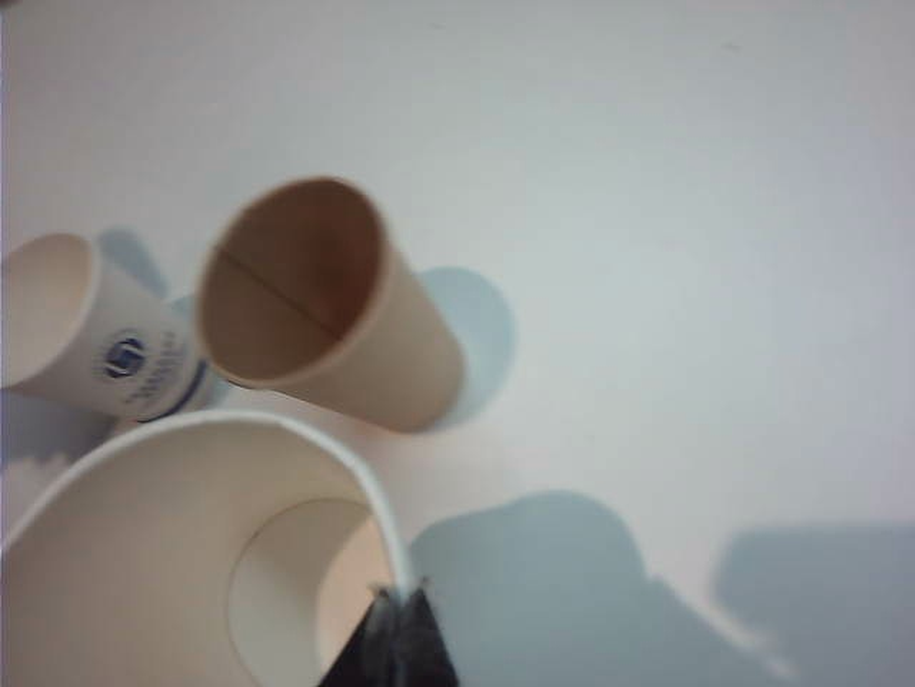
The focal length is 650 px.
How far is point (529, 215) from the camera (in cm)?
30.1
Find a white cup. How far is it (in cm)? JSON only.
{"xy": [93, 342], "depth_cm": 25.4}
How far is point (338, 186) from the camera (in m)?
0.214
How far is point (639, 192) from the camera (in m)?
0.285
